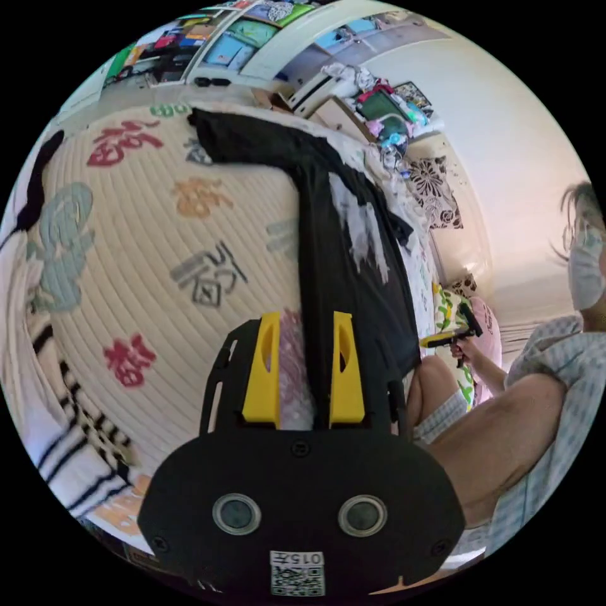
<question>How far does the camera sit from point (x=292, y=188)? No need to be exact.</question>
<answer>241 mm</answer>
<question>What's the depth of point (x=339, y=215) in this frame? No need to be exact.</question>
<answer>314 mm</answer>
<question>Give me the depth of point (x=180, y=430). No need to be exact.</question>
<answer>111 mm</answer>
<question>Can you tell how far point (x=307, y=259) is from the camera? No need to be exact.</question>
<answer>225 mm</answer>
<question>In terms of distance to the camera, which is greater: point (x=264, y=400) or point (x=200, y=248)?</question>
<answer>point (x=200, y=248)</answer>
